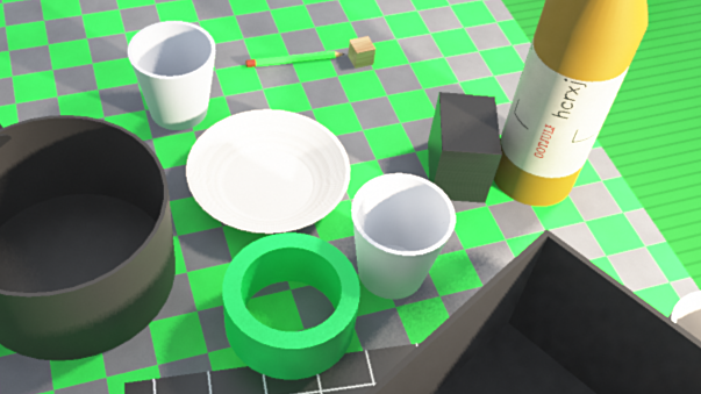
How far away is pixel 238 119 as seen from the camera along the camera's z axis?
0.758 metres

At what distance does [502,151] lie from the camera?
73.8 cm

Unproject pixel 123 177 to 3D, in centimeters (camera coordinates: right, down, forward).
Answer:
(-19.0, -1.7, 68.6)

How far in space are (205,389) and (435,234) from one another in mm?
218

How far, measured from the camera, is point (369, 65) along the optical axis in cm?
85.3

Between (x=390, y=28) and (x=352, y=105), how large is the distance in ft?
0.412

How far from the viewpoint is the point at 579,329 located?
0.606m

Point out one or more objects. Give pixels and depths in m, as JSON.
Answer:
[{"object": "plate", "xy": [267, 171], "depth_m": 0.746}, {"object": "block", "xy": [362, 52], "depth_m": 0.835}]

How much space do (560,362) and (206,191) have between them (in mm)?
325

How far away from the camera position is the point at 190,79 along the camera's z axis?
2.358 ft

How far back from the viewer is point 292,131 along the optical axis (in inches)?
30.08

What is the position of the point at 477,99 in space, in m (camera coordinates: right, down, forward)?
(0.111, -0.086, 0.738)

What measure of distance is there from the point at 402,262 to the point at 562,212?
20.4cm

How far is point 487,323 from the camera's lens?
23.92 inches

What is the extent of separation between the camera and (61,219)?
2.276 feet
